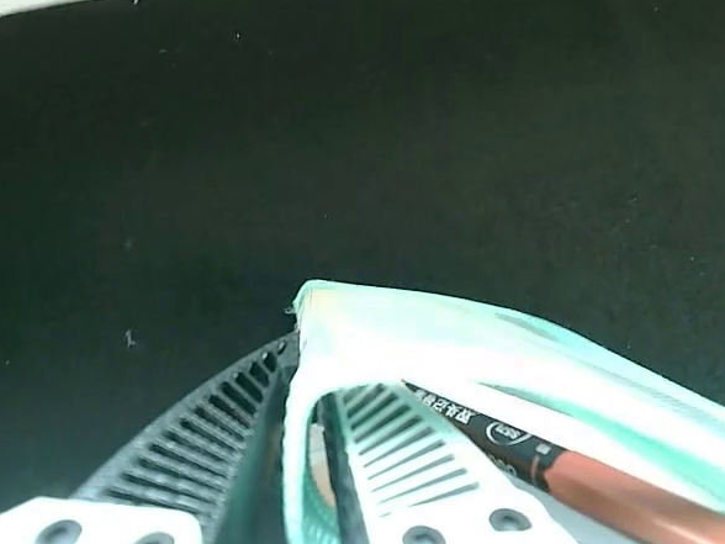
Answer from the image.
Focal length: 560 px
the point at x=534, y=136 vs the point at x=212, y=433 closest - the point at x=212, y=433
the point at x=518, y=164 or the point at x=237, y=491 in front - the point at x=237, y=491
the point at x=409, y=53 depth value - 32.5 cm
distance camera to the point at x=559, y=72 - 32.4 cm
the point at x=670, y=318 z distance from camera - 29.4 cm
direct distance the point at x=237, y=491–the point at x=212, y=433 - 1.2 cm
